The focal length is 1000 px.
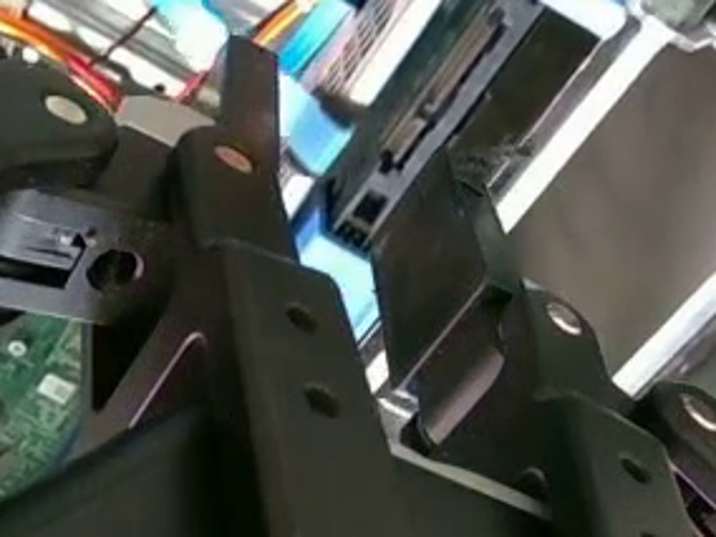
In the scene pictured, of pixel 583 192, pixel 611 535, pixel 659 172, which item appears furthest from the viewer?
pixel 583 192

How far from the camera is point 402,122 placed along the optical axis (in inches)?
8.02

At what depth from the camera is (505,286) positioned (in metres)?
0.129

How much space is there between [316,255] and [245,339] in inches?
5.07

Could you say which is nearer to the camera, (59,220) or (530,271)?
(59,220)

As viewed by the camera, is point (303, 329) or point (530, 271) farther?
point (530, 271)

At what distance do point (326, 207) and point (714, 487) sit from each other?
0.376ft

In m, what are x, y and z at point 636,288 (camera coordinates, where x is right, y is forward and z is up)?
(0.072, 0.268, -0.005)

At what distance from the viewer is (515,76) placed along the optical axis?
7.77 inches

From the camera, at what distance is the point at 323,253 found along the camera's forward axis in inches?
8.34

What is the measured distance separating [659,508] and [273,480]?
0.134 feet

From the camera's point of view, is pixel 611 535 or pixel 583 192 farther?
pixel 583 192

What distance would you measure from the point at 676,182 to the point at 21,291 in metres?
0.209

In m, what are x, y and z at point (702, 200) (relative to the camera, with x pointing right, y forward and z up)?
(0.084, 0.251, 0.017)

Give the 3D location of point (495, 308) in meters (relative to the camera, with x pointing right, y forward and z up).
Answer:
(0.017, 0.130, -0.005)

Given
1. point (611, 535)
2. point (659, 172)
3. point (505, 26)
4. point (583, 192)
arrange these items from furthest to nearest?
point (583, 192), point (659, 172), point (505, 26), point (611, 535)

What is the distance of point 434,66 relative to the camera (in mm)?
199

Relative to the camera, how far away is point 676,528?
0.093m

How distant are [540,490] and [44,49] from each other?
0.643 feet

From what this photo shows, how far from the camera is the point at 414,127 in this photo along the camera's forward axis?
203 millimetres

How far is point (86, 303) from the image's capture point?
10.7 centimetres

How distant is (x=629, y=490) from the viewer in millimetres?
95

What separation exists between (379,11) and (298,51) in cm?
5.3
